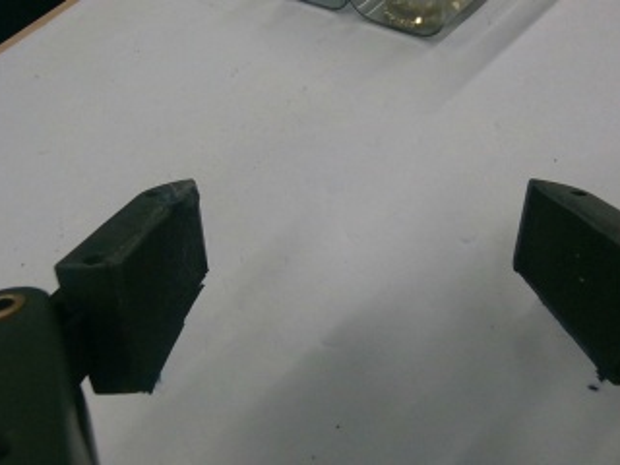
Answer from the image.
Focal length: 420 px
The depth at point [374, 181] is 144 mm.
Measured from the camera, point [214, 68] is 223 mm away.
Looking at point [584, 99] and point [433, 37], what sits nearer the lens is point [584, 99].
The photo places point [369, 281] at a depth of 124 mm.
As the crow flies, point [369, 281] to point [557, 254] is 53 mm.
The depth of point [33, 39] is 337 mm.
